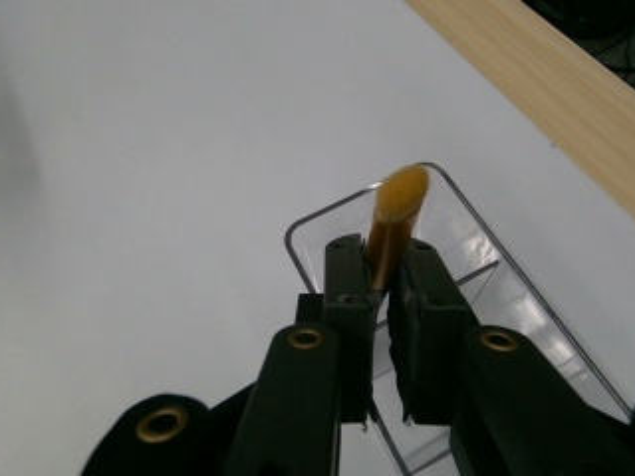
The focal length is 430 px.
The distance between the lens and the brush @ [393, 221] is 0.084 m.
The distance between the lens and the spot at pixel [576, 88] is 0.318 m.
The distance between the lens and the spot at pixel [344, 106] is 0.304 m.
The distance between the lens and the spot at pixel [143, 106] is 0.329 m.
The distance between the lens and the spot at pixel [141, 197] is 0.290 m.
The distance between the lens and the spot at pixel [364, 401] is 0.079 m.
